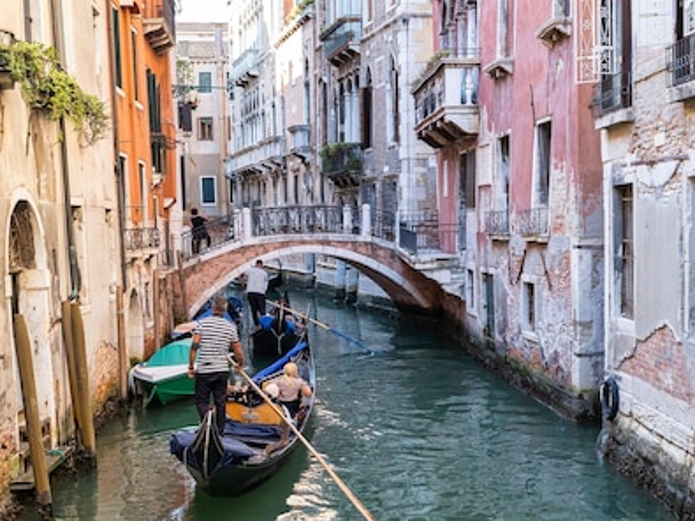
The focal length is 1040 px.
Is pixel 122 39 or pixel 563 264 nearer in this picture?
pixel 563 264

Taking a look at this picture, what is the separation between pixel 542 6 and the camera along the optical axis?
11.0m

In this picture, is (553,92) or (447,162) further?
(447,162)

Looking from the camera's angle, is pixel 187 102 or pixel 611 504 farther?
pixel 187 102

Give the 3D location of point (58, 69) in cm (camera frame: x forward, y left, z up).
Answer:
(813, 227, 150)

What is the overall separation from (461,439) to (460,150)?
22.5 ft

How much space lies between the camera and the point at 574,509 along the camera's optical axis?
7.42 metres

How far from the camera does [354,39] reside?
76.0 feet

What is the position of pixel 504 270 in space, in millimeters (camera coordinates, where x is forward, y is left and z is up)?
(13116, -1964, -123)

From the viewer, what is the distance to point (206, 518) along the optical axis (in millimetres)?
7265

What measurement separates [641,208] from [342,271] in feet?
59.1

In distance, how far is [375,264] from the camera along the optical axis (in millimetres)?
17941

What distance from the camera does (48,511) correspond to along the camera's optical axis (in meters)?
6.95

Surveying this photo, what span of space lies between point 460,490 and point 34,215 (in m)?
3.91

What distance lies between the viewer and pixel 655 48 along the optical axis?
7.30 m

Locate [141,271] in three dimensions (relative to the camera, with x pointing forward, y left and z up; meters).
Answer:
(13.30, 2.66, -0.15)

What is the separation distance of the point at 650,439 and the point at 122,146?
7.46m

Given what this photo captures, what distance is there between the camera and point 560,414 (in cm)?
1048

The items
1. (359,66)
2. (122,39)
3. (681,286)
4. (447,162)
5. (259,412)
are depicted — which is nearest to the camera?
(681,286)

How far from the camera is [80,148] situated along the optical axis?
379 inches

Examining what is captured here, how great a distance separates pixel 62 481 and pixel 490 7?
8.38 m

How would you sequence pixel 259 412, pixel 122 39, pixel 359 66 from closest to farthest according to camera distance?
pixel 259 412 → pixel 122 39 → pixel 359 66

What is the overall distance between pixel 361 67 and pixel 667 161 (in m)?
16.6
